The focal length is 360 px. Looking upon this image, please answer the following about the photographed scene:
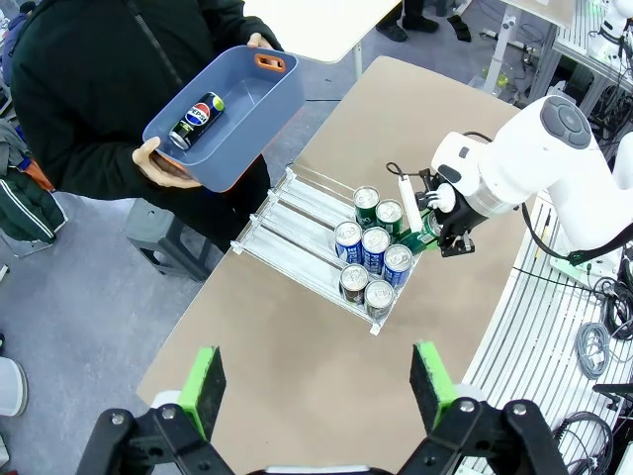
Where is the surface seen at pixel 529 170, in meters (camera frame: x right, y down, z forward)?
(0.229, -0.075, 0.332)

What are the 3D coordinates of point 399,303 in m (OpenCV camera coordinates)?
(0.171, 0.132, 0.727)

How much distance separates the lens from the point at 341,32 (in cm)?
111.7

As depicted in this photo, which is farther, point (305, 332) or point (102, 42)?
point (305, 332)

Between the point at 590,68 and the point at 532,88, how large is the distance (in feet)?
1.321

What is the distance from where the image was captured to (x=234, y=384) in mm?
698

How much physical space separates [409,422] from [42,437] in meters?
2.210

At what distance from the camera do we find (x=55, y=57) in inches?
17.25

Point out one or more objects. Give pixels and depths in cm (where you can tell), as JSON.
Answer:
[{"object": "dispenser", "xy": [294, 223], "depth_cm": 82.4}, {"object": "blue bin", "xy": [259, 94]}]

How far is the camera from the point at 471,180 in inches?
16.28

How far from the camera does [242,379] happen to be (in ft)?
2.298

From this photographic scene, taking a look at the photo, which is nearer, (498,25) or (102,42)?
(102,42)

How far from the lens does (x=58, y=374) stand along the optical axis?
63.35 inches

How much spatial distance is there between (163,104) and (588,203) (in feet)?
2.440

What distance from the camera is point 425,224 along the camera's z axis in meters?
0.595

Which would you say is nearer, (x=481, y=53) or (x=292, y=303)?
(x=292, y=303)

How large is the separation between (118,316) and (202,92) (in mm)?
1568

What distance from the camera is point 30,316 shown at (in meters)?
1.785
